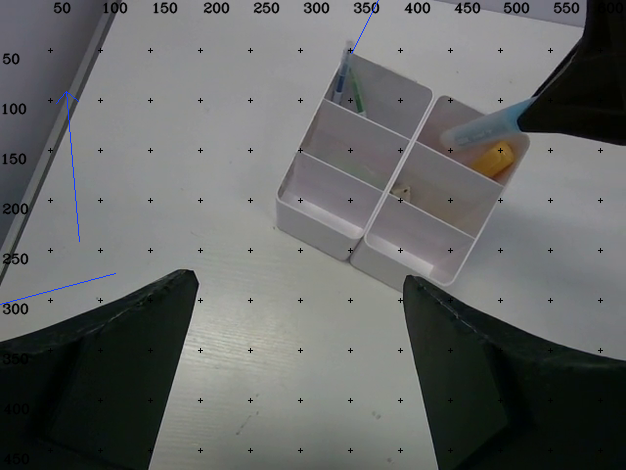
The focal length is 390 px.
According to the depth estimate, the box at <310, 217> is 15 inches from the camera.
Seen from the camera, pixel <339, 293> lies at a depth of 16 inches.
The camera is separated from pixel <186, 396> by 14 inches.
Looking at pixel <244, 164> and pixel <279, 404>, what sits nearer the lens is pixel <279, 404>.
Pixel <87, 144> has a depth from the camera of 18 inches.
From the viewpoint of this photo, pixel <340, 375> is 15 inches away.
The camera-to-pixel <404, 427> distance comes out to 15 inches.
